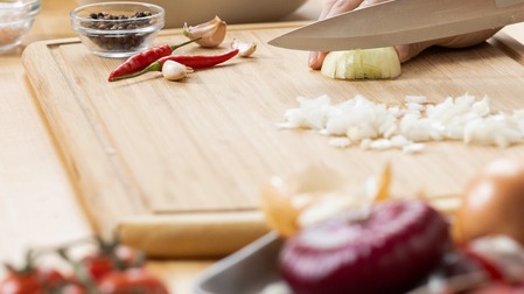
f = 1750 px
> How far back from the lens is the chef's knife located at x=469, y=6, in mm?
1188 millimeters
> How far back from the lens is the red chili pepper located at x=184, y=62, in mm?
1192 millimeters
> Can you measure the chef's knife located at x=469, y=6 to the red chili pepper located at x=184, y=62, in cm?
19.8 centimeters
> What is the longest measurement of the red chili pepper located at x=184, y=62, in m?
0.088 meters
